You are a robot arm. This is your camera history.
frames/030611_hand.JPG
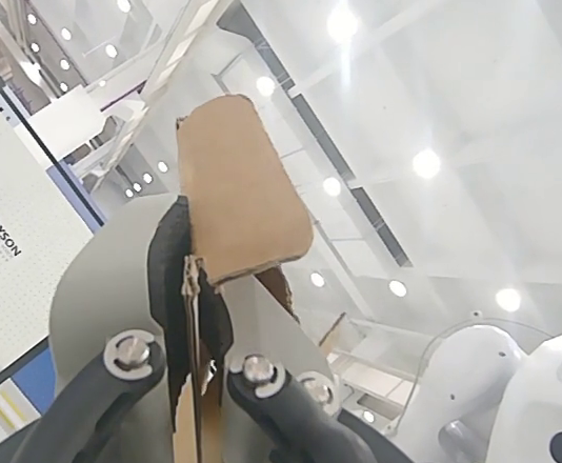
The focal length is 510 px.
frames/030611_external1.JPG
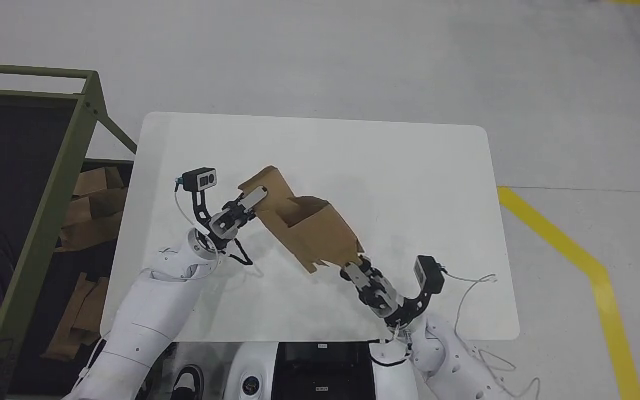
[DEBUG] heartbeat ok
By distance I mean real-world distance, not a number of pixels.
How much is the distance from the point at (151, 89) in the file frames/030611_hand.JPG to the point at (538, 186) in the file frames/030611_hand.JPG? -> 4.58m
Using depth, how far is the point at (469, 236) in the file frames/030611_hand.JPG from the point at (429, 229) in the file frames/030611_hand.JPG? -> 0.44m
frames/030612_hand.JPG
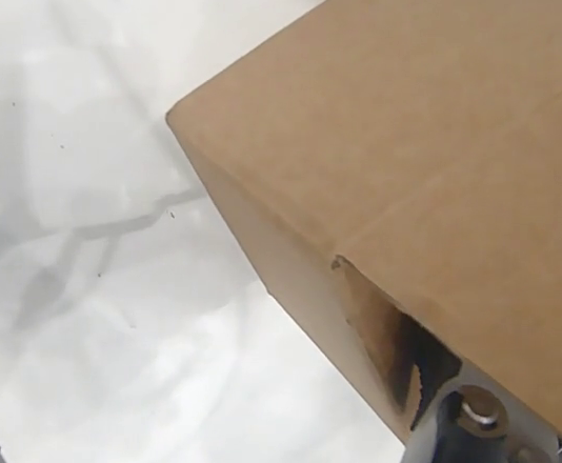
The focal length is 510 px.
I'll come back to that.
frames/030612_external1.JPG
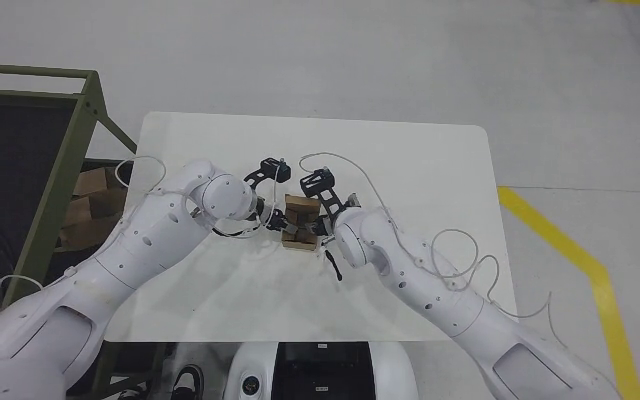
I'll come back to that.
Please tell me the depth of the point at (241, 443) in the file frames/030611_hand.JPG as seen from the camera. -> 0.09m
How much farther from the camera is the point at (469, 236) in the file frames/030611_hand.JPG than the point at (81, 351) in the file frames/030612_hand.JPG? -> 5.38m
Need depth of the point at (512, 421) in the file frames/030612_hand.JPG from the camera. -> 0.09m
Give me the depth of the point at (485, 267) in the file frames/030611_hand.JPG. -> 5.64m
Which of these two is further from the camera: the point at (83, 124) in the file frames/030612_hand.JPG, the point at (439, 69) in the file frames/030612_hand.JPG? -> the point at (83, 124) in the file frames/030612_hand.JPG
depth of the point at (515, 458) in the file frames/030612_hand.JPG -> 0.09m
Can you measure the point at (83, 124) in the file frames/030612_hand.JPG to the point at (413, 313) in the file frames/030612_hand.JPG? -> 0.10m
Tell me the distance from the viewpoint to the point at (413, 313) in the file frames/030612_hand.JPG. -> 0.07m
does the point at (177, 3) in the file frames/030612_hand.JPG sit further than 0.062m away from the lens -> yes
